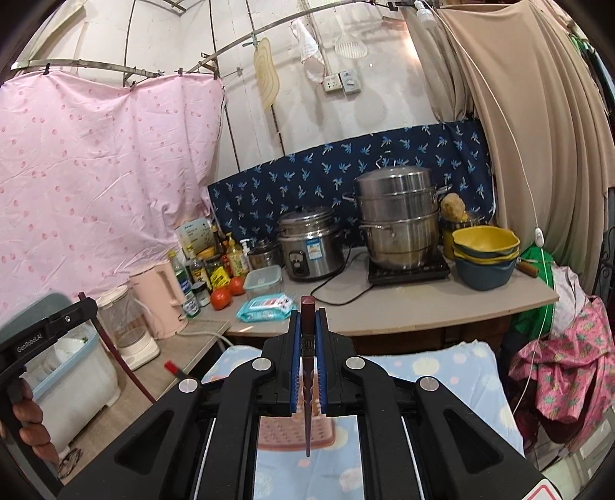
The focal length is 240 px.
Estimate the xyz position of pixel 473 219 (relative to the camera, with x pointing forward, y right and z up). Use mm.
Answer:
(736, 621, 146)

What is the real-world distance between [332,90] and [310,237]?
0.78 metres

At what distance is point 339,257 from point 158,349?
74.7cm

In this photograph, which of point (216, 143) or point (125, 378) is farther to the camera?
point (216, 143)

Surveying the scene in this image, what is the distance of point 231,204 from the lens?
1241 millimetres

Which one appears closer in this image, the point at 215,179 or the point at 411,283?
the point at 411,283

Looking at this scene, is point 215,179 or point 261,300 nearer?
point 261,300

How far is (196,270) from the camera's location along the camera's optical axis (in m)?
0.99

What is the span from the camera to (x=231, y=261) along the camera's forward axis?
1.10m

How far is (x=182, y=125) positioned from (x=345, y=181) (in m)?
0.86

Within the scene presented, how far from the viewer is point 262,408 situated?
6.1 centimetres

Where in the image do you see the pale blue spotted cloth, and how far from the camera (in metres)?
[442, 369], 0.411 metres

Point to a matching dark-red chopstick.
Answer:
[308,389]

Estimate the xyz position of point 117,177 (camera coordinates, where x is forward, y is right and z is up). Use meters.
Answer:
(0.678, -0.765, 0.324)

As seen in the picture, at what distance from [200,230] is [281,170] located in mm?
536

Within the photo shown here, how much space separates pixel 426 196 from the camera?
0.65m

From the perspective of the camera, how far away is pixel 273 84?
79.9 centimetres

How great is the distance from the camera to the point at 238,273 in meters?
1.11

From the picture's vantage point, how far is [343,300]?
2.476ft
